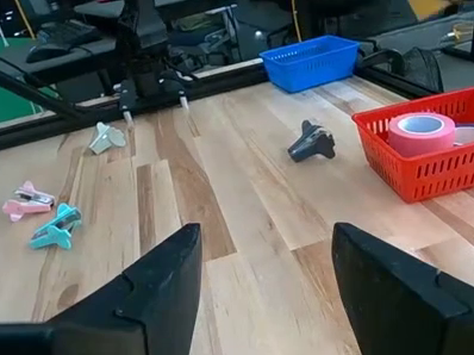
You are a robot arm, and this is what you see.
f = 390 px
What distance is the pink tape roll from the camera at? Depth: 0.384 meters.
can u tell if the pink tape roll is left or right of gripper I'd say right.
